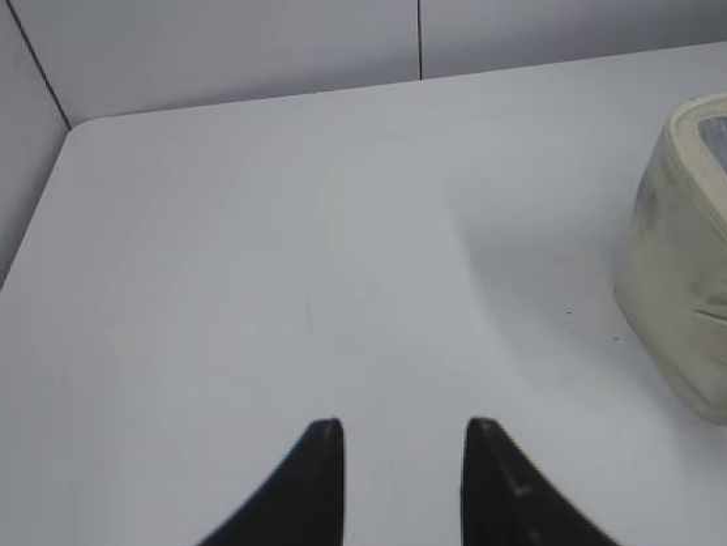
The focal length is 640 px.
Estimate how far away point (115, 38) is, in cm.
66.5
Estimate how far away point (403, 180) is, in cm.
58.9
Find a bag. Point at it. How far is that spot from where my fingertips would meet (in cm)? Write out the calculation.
Where the fingertips would meet: pixel (401, 482), depth ≈ 12.0 cm
Bag: pixel (719, 261), depth ≈ 32.7 cm
Ahead = object depth - fingertip depth = 32.7 - 12.0 = 20.7 cm
Right of the fingertips ≈ 16.6 cm
Down from the fingertips ≈ -5.1 cm
Straight-line distance = sqrt(ahead^2 + right^2 + down^2) = sqrt(20.7^2 + 16.6^2 + (-5.1)^2) = 27.0 cm
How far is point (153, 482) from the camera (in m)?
0.395
